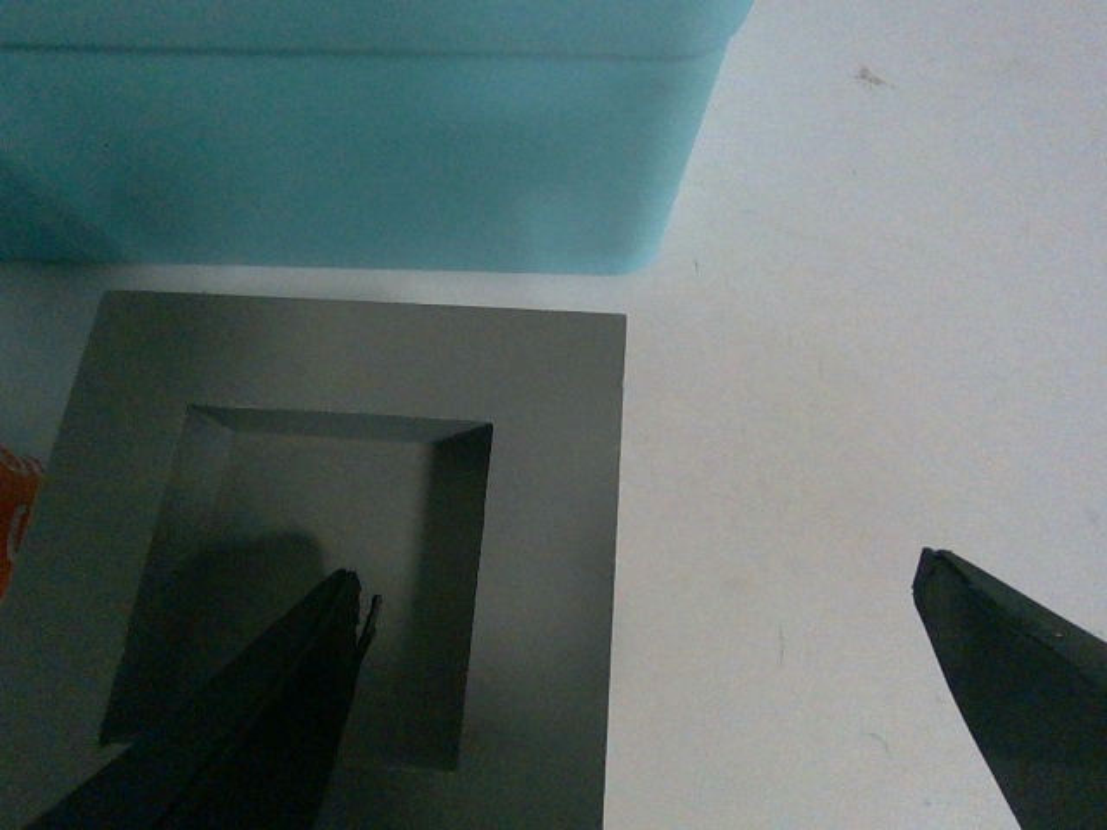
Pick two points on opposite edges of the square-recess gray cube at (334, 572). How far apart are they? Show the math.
Physical size ≈ 9.3 cm
Endpoints: (20, 558), (613, 585)
Size in the image = √((613 - 20)² + (585 - 558)²) = 594 px
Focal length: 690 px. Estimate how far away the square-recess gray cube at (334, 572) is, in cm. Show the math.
Distance = focal length × physical size / size in the image = 690 × 9.3 / 594 = 10.8 cm
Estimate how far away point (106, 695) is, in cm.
10.0
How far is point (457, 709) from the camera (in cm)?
10.5
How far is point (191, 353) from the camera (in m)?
0.12
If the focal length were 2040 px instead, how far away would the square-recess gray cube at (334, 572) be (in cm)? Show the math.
Distance = focal length × physical size / size in the image = 2040 × 9.3 / 594 = 31.9 cm
